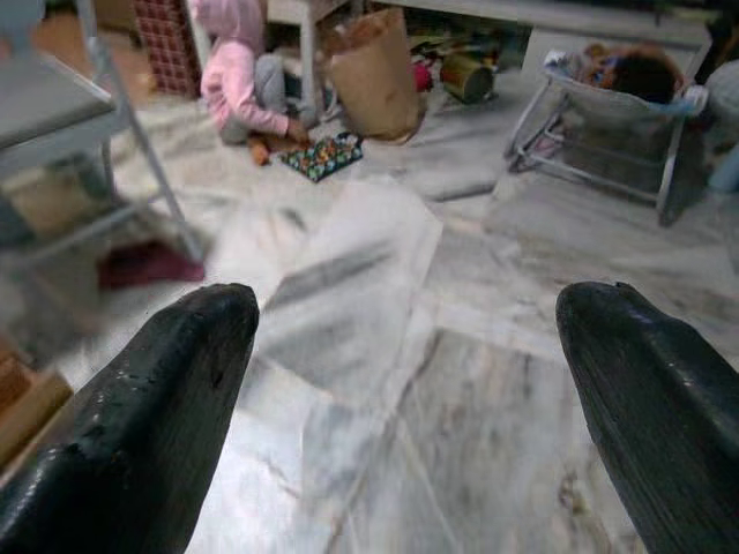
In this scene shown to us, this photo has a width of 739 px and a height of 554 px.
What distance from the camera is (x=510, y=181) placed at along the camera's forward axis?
1375 millimetres

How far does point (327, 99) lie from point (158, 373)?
1.701 meters

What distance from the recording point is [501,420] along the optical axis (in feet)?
2.808

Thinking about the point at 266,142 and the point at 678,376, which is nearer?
the point at 678,376

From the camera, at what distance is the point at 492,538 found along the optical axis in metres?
0.725

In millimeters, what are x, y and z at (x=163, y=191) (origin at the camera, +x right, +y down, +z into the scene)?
(-438, -175, 1009)

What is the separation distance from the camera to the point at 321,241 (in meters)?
1.188

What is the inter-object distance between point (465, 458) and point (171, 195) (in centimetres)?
80.2

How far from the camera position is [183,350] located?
2.67 inches

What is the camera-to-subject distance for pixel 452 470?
2.606 ft

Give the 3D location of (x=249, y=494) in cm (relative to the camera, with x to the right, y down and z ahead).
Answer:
(-19.1, 36.2, 76.4)

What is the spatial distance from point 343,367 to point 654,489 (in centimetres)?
87.6

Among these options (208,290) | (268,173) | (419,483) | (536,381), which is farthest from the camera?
(268,173)

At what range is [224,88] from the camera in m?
1.341

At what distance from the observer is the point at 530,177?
139.5 centimetres

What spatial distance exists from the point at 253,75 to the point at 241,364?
4.653ft

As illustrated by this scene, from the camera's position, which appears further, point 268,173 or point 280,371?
point 268,173

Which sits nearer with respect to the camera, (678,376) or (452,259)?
(678,376)

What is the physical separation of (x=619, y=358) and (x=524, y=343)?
37.27 inches

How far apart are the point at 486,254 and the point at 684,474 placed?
112.2cm

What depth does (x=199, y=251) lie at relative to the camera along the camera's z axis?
3.666 ft

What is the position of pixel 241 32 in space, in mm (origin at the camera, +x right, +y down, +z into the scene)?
(-351, -672, 1313)

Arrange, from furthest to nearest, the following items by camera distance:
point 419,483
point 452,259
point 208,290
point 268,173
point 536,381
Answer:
point 268,173
point 452,259
point 536,381
point 419,483
point 208,290
